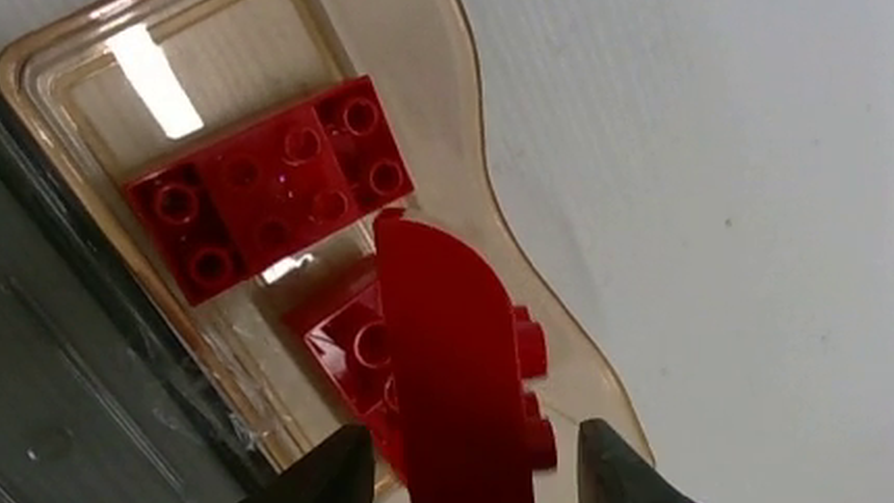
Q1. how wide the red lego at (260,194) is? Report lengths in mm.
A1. 31 mm

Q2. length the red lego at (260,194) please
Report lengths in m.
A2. 0.062 m

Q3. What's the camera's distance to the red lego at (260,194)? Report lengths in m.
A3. 0.193 m

